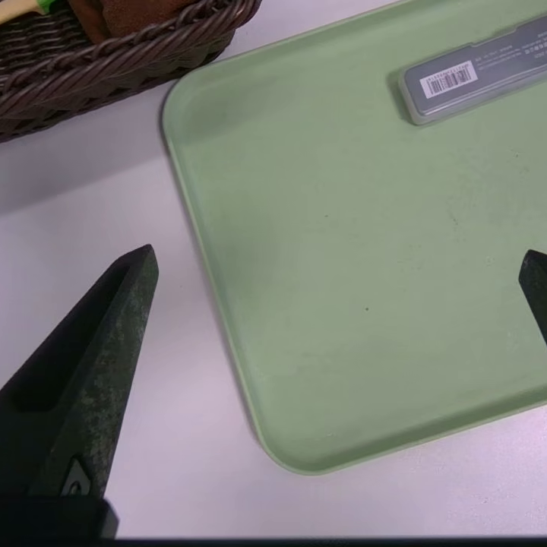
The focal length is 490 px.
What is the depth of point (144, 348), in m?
0.321
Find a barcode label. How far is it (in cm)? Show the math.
Pixel: (453, 77)
Edges: (423, 89), (474, 70)
Size in pixels = √((474 − 423)² + (89 − 70)²) = 54 px
Real size ≈ 3.4 cm
Distance from the camera = focal length × real size / size in pixels = 490 × 3.4 / 54 = 30.9 cm
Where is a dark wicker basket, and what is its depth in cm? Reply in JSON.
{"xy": [35, 77], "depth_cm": 23.4}
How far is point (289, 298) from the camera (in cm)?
31.6
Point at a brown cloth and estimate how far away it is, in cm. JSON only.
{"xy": [119, 21], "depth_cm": 26.5}
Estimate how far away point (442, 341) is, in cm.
30.9
